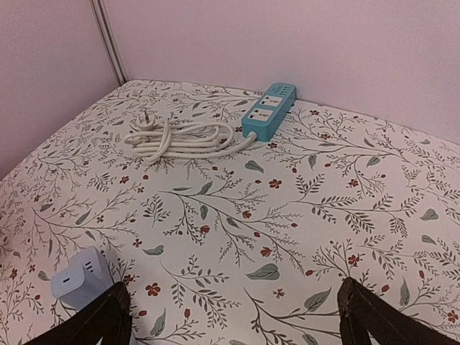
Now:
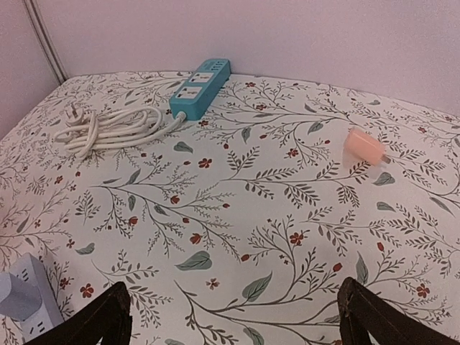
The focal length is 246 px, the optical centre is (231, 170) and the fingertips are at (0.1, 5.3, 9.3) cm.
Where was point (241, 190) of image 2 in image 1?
[308, 212]
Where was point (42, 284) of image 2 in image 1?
[106, 278]
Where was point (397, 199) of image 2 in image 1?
[439, 234]
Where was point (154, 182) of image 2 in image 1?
[227, 196]
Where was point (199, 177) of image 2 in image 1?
[270, 196]
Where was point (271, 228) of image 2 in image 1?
[332, 249]
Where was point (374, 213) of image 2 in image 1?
[419, 245]
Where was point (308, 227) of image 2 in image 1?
[364, 251]
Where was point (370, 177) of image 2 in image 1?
[418, 212]
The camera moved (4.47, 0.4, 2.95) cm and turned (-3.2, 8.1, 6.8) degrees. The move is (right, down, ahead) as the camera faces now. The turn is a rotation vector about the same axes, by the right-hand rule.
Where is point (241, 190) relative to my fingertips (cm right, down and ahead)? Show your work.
Match in image 1: (308, 212)
Lens distortion: too large to triangulate
Estimated depth ≈ 26.5 cm
Right of the camera = (x - centre x) · depth / focal length = (241 - 231) · 26.5 / 246 = 1.1 cm
Down from the camera = (y - centre y) · depth / focal length = (190 - 170) · 26.5 / 246 = 2.2 cm
Offset = (right, down, depth) - fingertips = (1.1, 2.2, 26.5) - (0.1, 5.3, 9.3) = (1.0, -3.1, 17.2) cm
Is that point where the fingertips would close? no
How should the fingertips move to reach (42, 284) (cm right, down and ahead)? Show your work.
Match in image 1: (106, 278)
Lens distortion: too large to triangulate
Estimated depth ≈ 18.4 cm
Right of the camera ≈ -19.8 cm
Down from the camera ≈ 11.9 cm
Offset = (right, down, depth) - fingertips = (-19.8, 11.9, 18.4) - (0.1, 5.3, 9.3) = (-19.9, 6.6, 9.1) cm
Is that point where the fingertips would close? no
